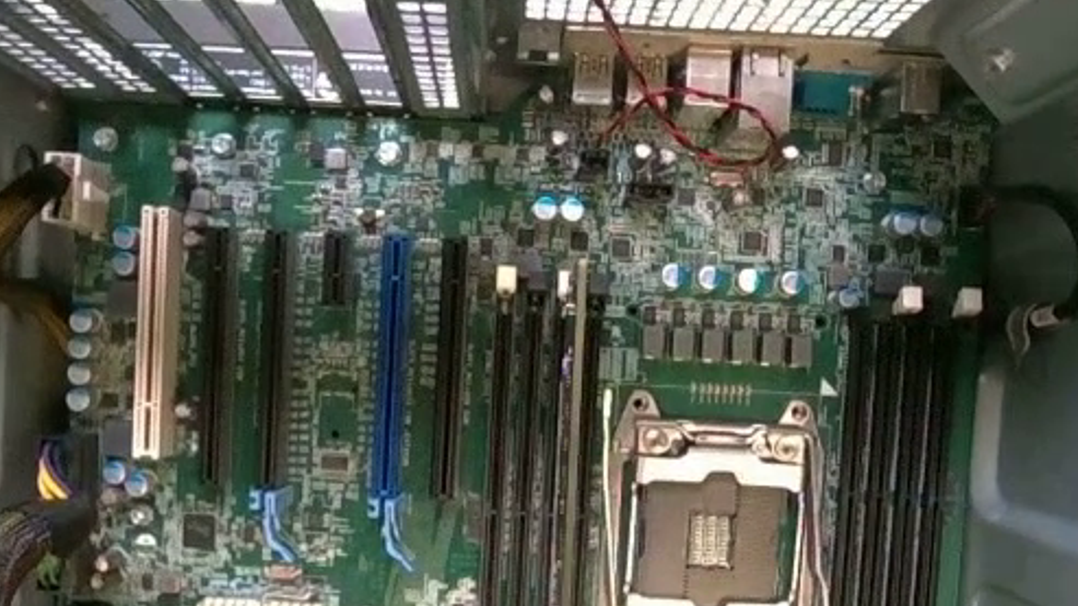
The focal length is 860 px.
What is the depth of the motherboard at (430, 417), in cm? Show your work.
Real size ≈ 31.7 cm
Edges: (70, 414), (969, 423)
Size in the image = sqrt((969 - 70)^2 + (423 - 414)^2) = 899 px
Depth = focal length * real size / size in the image = 860 * 31.7 / 899 = 30.3 cm
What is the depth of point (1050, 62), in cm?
21.7
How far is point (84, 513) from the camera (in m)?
0.247
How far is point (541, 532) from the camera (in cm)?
30.3
